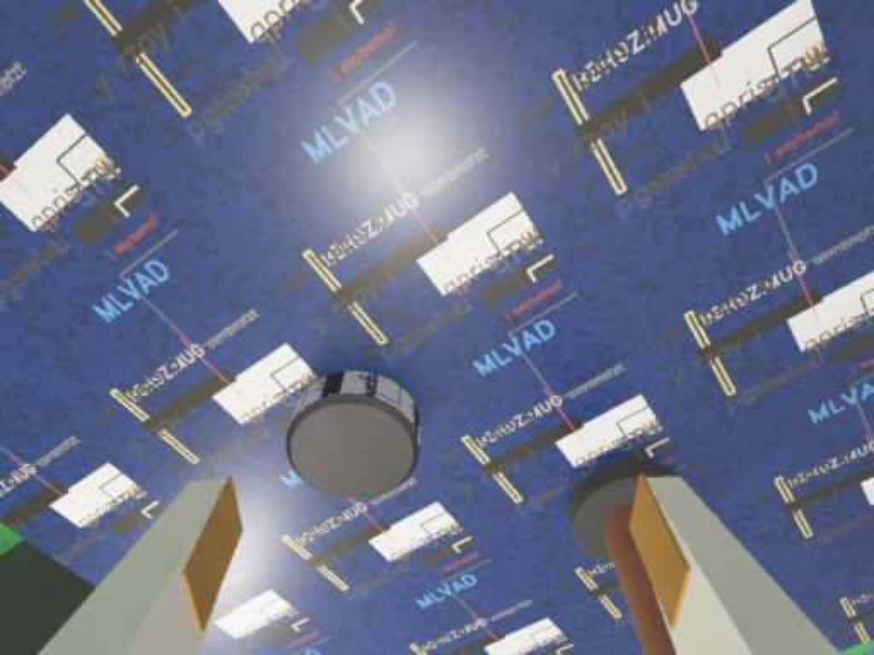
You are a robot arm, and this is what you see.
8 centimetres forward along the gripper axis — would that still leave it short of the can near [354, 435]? yes
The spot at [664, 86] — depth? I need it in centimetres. about 29.1 centimetres
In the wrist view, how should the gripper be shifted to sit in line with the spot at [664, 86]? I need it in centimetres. right: 11.9 centimetres and up: 6.8 centimetres
